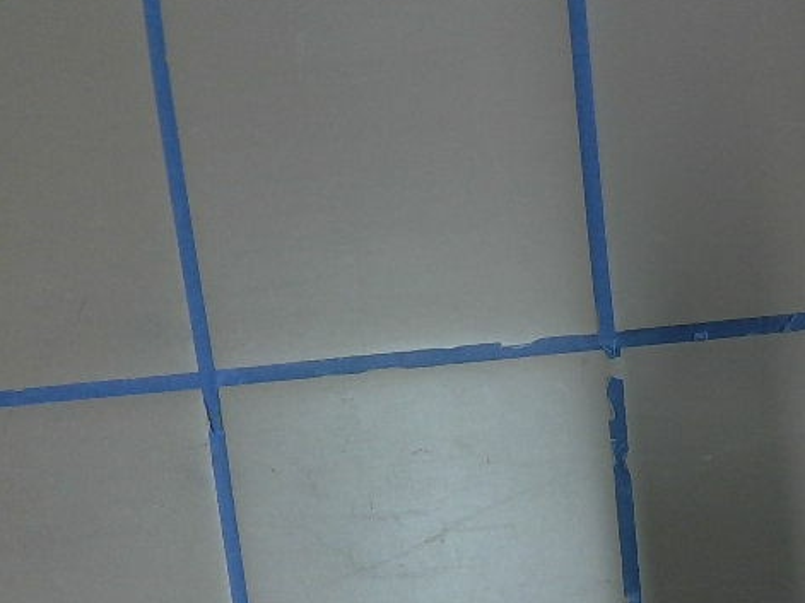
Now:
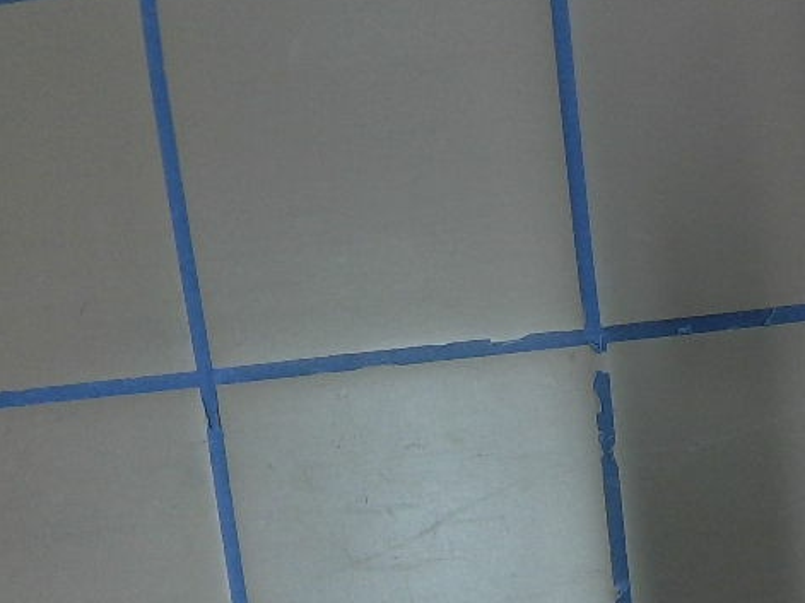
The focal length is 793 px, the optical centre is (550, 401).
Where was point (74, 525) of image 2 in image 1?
[72, 528]
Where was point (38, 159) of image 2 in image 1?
[36, 152]
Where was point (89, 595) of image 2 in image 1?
[87, 600]
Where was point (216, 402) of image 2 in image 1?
[218, 404]
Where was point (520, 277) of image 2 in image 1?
[532, 279]
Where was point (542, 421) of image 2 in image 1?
[553, 427]
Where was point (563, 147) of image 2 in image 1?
[578, 146]
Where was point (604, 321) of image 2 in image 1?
[618, 326]
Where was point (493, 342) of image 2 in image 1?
[503, 346]
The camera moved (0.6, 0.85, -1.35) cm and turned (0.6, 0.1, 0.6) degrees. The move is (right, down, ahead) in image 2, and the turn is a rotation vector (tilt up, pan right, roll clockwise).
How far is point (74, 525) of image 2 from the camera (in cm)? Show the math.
Same point in image 1: (72, 528)
Lens distortion: small
With the camera's turn undone = (72, 528) rotated by (-0.6, -0.1, -0.6) degrees = (71, 542)
Disparity in y = 542 - 525 = 17 px
Pixels from centre = 542 - 401 = 141 px
Depth = (focal length * move down - pixels from centre * move ahead) / disparity = (793 * 0.85 - 141 * (-1.35)) / 17 = (674.05 - (-190.35)) / 17 = 864.4 / 17 = 50.8 cm
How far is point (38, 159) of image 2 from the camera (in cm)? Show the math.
Same point in image 1: (36, 152)
Lens distortion: small
With the camera's turn undone = (36, 152) rotated by (-0.6, -0.1, -0.6) degrees = (33, 166)
Disparity in y = 166 - 159 = 7 px, too small to triangulate
Depth by eye ~ 47.9 cm
